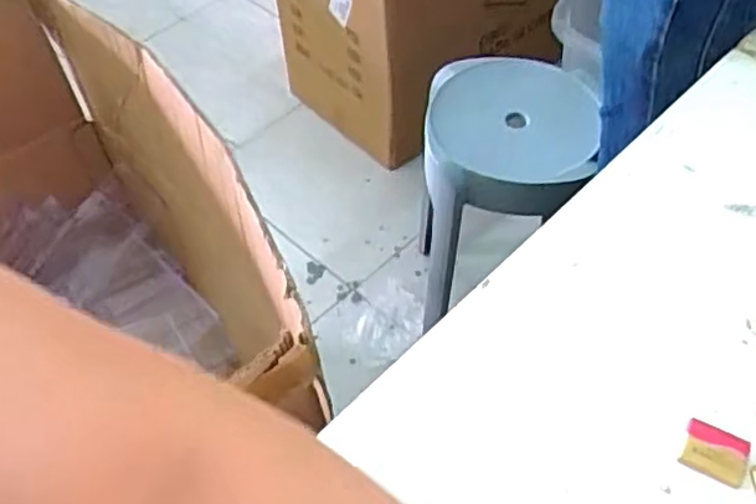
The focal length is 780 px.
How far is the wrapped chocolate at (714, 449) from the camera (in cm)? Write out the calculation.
Endpoints: (685, 439), (749, 468)
Physical size ≈ 4.4 cm
Size in pixels = √((749 − 685)² + (468 − 439)²) = 70 px
Depth = focal length × physical size / size in pixels = 780 × 4.4 / 70 = 49.0 cm
